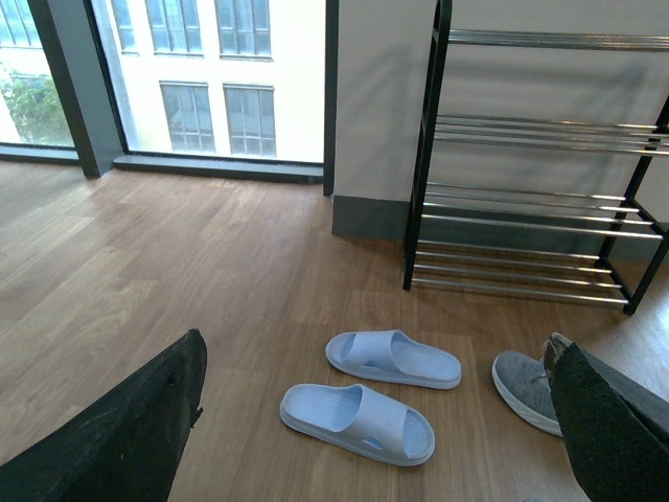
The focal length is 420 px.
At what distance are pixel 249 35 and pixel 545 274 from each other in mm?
1239

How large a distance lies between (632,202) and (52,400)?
3.902ft

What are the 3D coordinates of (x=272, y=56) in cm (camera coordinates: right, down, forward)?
(-22.0, -71.0, 147.8)

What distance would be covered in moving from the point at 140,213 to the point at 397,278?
2.470 ft

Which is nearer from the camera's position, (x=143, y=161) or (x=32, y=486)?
(x=32, y=486)

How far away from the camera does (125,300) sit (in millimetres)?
872

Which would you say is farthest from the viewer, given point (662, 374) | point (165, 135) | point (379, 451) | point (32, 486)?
point (165, 135)

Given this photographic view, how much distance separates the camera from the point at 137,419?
71mm

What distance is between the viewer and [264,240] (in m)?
1.063

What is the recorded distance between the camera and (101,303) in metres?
0.863

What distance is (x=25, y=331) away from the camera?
0.797m

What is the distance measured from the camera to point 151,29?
1491 millimetres

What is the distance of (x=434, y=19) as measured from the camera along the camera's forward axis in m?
0.765

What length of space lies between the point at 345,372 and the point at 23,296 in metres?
0.711

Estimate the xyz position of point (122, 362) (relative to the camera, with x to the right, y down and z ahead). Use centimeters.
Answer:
(-37.4, 18.7, 73.3)

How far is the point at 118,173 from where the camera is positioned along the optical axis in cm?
140.6

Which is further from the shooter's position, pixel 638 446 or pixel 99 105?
pixel 99 105
